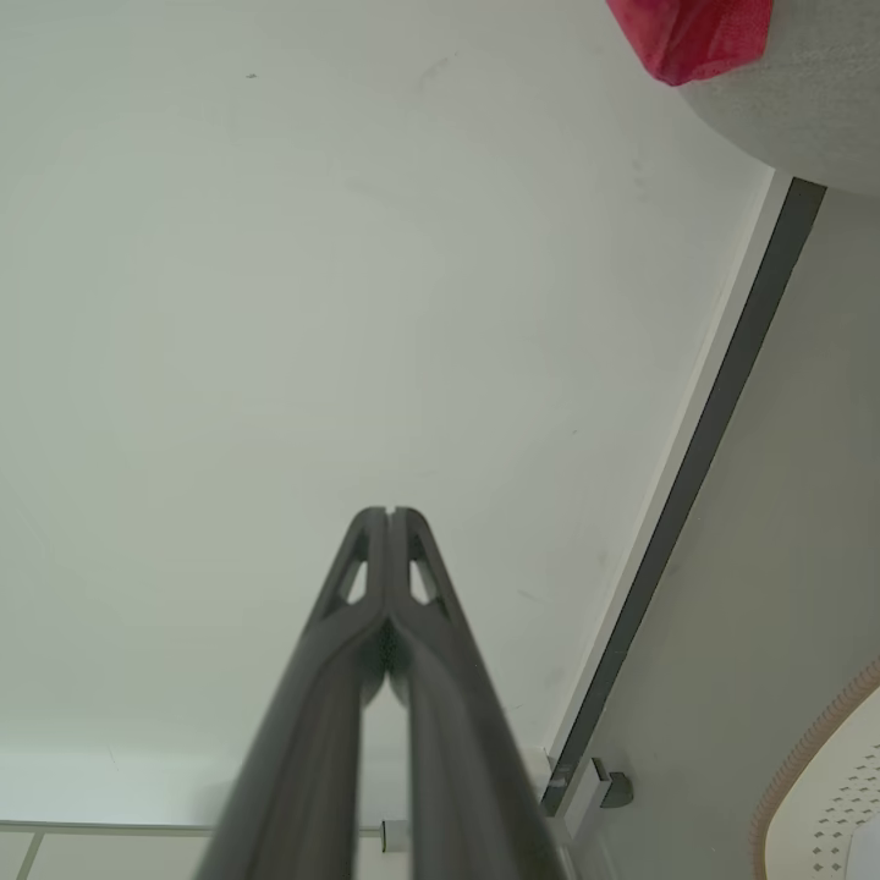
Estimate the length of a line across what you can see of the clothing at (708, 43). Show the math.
True size ≈ 5.9 cm
Opposite edges: (630, 43), (765, 43)
Size in pixels = 765 − 630 = 135 px
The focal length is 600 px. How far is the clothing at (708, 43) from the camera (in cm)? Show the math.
Depth = focal length × true size / size in pixels = 600 × 5.9 / 135 = 26.2 cm
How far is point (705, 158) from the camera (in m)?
0.591
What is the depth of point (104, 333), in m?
0.650
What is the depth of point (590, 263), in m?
0.640
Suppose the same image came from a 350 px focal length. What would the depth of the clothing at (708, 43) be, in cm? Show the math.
Depth = focal length × true size / size in pixels = 350 × 5.9 / 135 = 15.3 cm
